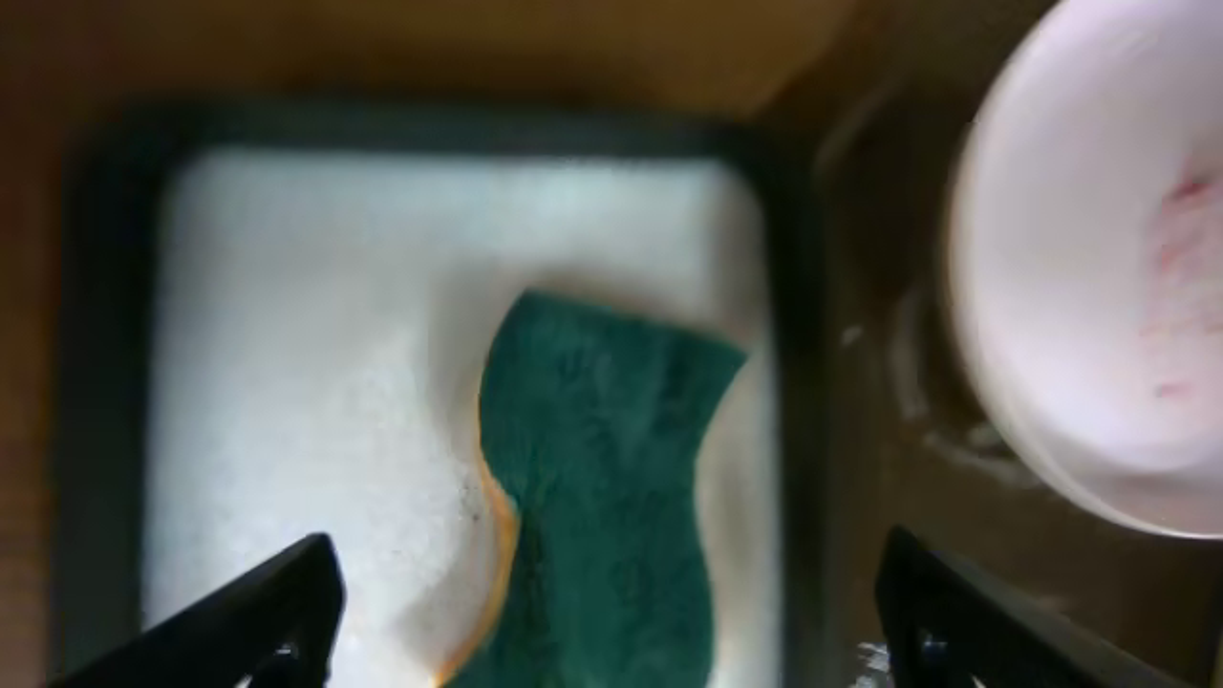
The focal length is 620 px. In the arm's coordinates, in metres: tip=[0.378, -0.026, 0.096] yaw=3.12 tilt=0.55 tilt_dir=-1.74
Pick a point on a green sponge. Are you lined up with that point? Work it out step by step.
Green sponge: pixel (604, 381)
Where the gripper would land: (584, 492)
Error right in the picture ≈ 0.005 m
Error up in the picture ≈ 0.030 m
Picture right, in the arm's axes = (cos(yaw), sin(yaw)) = (cos(3.12), sin(3.12)) = (-1.000, 0.022)
Picture up, in the arm's axes = (-sin(yaw), cos(yaw)) = (-0.022, -1.000)
Move = error right × picture right + error up × picture up = 0.005 × (-1.000, 0.022) + 0.030 × (-0.022, -1.000) = (-0.006, -0.030) m
Target = tip + move = (0.378, -0.026) + (-0.006, -0.030) = (0.372, -0.056) m
Distance to move = √((-0.006)² + (-0.030)²) = 0.031 m
Lined up (within 0.02 m)? 0.031 ≥ 0.02, so no
